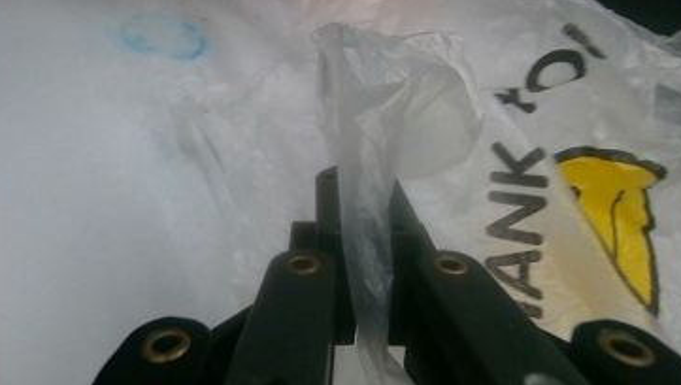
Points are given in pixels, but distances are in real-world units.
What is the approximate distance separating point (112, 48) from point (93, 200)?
4.15 inches

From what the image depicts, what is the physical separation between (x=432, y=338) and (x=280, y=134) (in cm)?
17.8

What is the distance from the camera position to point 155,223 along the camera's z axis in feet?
0.560

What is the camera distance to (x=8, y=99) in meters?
0.179

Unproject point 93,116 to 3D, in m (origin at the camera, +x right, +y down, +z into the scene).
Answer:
(-0.119, -0.037, 0.191)

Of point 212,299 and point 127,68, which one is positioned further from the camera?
point 127,68

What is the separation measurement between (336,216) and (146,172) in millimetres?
130

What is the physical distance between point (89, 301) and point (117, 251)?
21 mm

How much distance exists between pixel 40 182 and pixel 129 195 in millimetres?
34

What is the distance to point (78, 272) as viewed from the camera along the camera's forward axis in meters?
0.147

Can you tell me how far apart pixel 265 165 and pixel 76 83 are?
10.3 centimetres

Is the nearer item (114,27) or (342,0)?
(114,27)

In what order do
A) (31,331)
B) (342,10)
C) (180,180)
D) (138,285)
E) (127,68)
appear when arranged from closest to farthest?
(31,331)
(138,285)
(180,180)
(127,68)
(342,10)

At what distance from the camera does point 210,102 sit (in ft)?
0.738

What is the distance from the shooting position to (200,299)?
6.26 inches

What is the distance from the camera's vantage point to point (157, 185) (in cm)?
18.1

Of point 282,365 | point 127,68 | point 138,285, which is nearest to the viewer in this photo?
point 282,365

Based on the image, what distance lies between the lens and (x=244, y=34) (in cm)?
27.7

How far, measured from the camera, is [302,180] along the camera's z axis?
216 millimetres

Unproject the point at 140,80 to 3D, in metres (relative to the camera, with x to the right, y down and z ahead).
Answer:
(-0.109, -0.061, 0.216)

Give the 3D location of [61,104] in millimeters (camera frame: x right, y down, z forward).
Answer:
(-134, -42, 188)

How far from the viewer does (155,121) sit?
20.3cm

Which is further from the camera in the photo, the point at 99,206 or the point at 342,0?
the point at 342,0
